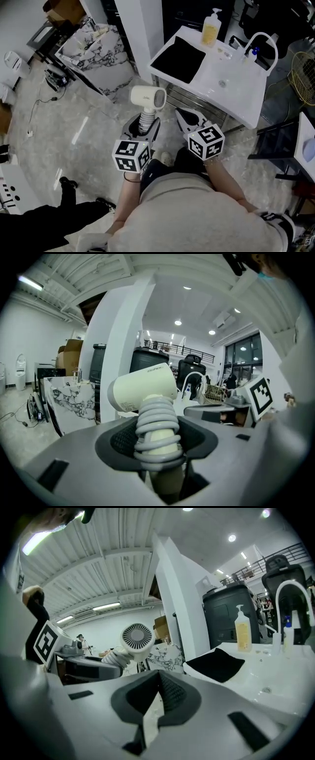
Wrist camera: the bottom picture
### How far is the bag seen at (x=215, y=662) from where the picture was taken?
0.356 meters.

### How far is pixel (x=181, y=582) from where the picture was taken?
0.691 meters.

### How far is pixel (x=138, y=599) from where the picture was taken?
3.543 meters.

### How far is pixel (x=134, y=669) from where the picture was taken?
2.237 meters.

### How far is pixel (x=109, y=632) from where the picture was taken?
3.656 meters.

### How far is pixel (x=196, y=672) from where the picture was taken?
0.338 meters.

